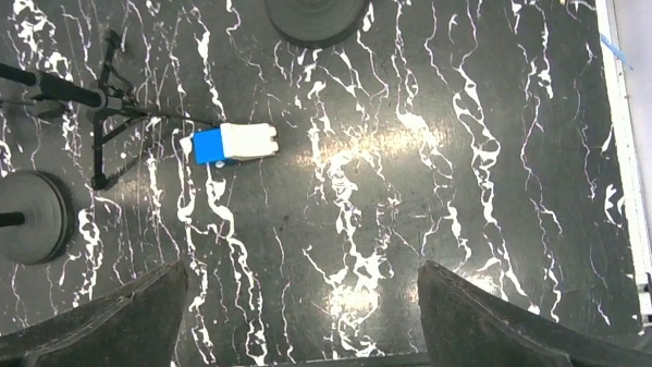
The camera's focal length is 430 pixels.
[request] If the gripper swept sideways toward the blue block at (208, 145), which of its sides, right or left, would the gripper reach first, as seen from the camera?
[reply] right
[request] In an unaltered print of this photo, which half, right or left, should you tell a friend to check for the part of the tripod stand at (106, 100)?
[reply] left
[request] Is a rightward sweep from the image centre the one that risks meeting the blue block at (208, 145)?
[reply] no
